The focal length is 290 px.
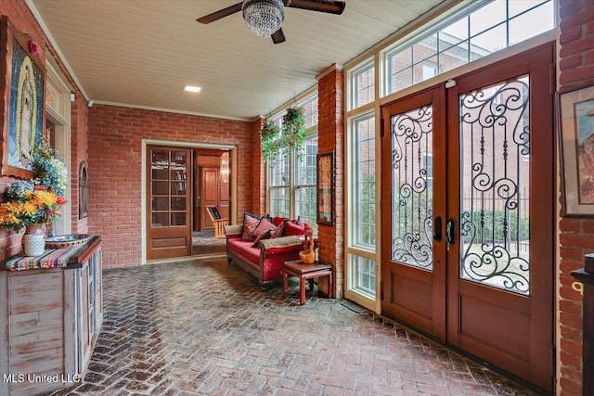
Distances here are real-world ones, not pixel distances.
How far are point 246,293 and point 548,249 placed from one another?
3.25 meters

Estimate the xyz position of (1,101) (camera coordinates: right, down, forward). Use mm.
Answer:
(-1904, -622, 1895)

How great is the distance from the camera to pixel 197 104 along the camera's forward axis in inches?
213

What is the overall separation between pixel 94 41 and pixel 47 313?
274 centimetres

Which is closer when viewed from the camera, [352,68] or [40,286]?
[40,286]

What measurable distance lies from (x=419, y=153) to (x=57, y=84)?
176 inches

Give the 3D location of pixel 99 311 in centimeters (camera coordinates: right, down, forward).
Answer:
(-195, 112, 291)

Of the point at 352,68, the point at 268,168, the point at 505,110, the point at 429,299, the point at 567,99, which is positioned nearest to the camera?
the point at 567,99

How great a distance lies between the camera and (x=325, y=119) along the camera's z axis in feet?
12.9

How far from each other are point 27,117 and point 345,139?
309cm

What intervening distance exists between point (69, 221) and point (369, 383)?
171 inches

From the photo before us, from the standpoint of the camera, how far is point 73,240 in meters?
2.50

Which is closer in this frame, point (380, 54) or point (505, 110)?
point (505, 110)

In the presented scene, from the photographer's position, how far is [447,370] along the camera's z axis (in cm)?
223

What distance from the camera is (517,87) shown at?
7.06 ft

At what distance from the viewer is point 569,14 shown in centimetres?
175

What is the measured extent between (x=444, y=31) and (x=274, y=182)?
13.5ft

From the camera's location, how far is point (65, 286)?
2.01 metres

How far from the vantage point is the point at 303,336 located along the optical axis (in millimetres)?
2779

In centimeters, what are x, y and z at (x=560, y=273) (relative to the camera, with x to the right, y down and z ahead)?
(164, 47, 183)

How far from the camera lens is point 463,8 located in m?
2.49

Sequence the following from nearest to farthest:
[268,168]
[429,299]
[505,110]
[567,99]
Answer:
[567,99], [505,110], [429,299], [268,168]

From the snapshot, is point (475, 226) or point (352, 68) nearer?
point (475, 226)
